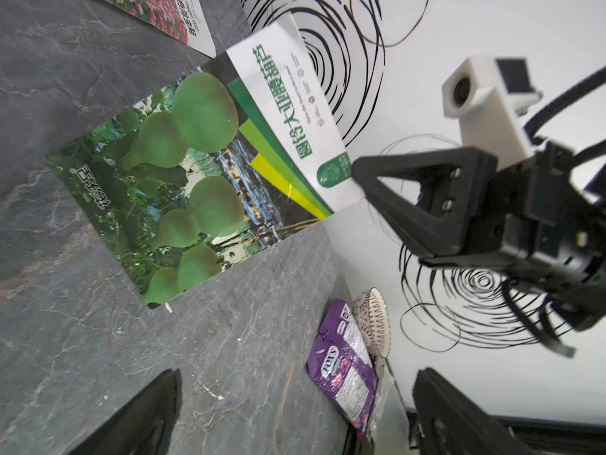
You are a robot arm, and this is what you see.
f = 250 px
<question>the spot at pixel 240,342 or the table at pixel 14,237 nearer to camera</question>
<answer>It's the table at pixel 14,237.</answer>
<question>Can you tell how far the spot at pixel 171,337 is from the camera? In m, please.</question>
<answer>I'd estimate 0.20 m.</answer>
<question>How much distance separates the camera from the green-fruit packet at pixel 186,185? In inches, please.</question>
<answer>The camera is 6 in from the green-fruit packet at pixel 186,185.</answer>
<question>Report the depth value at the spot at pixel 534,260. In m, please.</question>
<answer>It's roughly 0.13 m from the lens.</answer>
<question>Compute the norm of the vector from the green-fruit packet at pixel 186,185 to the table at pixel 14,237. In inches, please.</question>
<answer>Looks like 4 in.</answer>
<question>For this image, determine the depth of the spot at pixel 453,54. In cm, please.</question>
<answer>About 39 cm from the camera.</answer>
